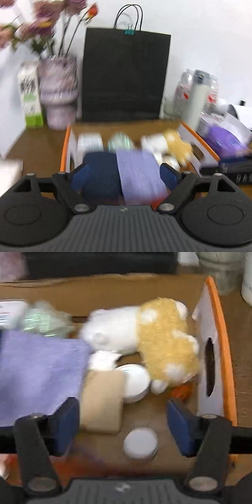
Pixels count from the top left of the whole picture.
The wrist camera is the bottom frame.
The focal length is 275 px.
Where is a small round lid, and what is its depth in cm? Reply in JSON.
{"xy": [141, 443], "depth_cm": 22.8}
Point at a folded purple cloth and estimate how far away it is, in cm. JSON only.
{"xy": [39, 368], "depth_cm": 27.4}
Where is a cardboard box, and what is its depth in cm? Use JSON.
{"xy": [219, 339], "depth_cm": 23.6}
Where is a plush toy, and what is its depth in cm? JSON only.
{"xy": [160, 342], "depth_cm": 26.3}
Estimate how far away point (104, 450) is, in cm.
23.4
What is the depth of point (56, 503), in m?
0.049
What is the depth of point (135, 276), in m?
0.319
